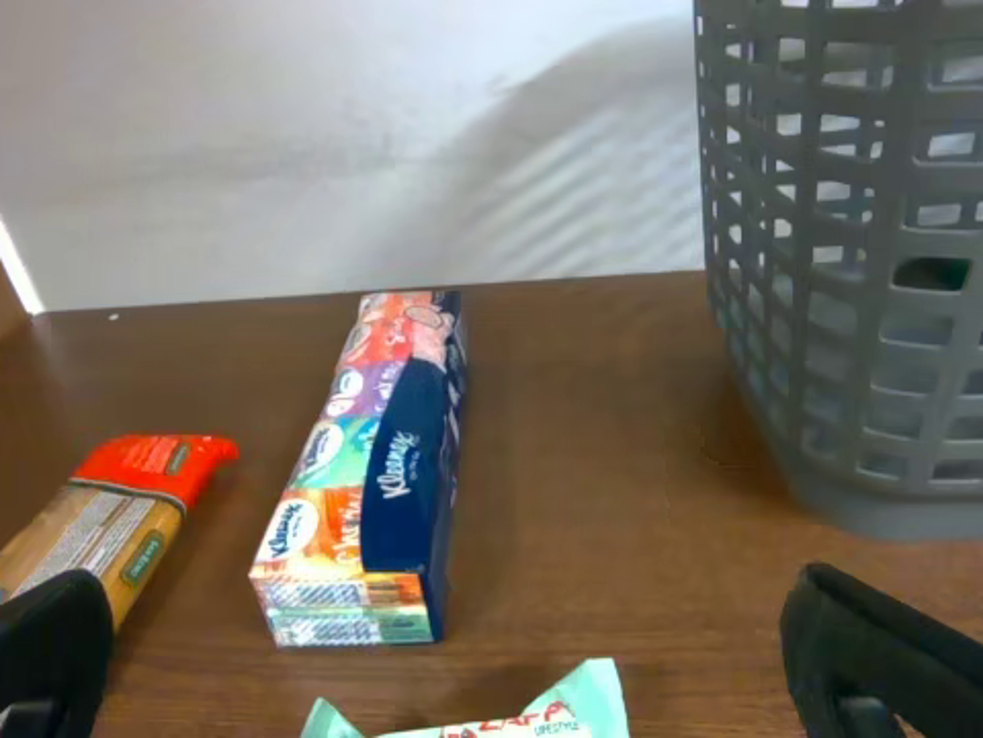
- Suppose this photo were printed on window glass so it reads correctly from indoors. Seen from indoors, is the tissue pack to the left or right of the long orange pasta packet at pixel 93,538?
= right
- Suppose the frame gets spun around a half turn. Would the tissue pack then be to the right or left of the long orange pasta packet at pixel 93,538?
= left
